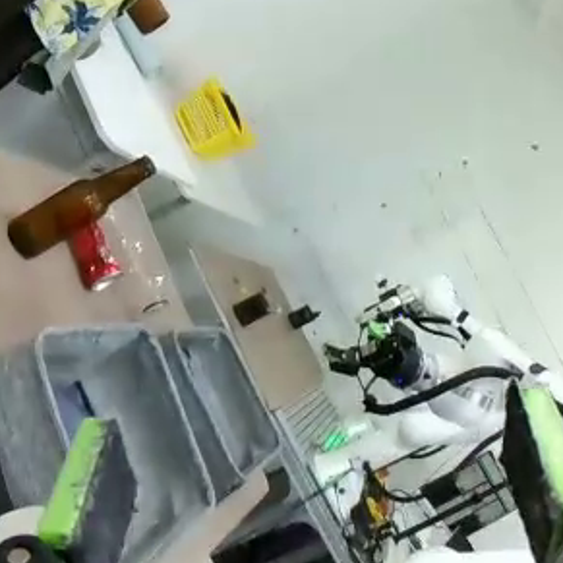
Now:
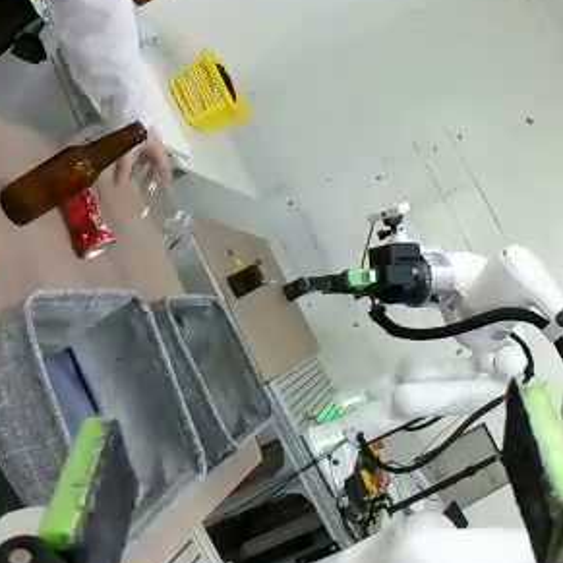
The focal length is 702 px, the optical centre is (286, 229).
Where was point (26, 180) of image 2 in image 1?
[34, 214]
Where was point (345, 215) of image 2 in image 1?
[350, 243]
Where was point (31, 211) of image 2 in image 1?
[39, 245]
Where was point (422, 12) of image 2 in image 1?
[426, 39]
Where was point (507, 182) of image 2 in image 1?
[512, 209]
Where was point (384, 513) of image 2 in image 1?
[389, 541]
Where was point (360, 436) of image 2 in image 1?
[366, 464]
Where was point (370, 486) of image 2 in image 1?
[376, 514]
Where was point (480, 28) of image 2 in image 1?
[484, 54]
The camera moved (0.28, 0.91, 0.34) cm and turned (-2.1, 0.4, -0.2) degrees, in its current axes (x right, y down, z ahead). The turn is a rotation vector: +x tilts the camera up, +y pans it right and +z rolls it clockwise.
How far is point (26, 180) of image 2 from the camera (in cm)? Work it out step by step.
Same point in image 1: (34, 214)
Lens distortion: too large to triangulate
Depth ~ 78.9 cm
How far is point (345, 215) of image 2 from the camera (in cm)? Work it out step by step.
Same point in image 1: (350, 243)
Lens distortion: small
With the camera's turn undone = (350, 243) rotated by (2.1, -0.4, 0.2) degrees = (345, 217)
Parallax in y = 217 - 215 = 2 px, too small to triangulate
Depth ~ 342.1 cm
